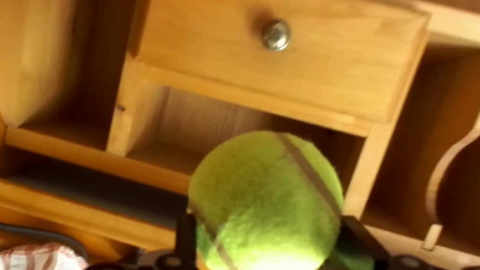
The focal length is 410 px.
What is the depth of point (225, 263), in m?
0.157
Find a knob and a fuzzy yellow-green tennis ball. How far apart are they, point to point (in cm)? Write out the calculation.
Knob: pixel (276, 30), depth ≈ 29.7 cm
Fuzzy yellow-green tennis ball: pixel (266, 198), depth ≈ 14.8 cm
Difference across the image ≈ 12.5 cm
Depth difference = 29.7 - 14.8 = 14.9 cm
Total distance = √(difference across the image² + depth difference²) = √(12.5² + 14.9²) = 19.4 cm
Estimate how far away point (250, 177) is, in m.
0.152
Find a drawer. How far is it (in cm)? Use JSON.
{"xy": [342, 66], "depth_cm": 31.3}
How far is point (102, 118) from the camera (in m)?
0.476
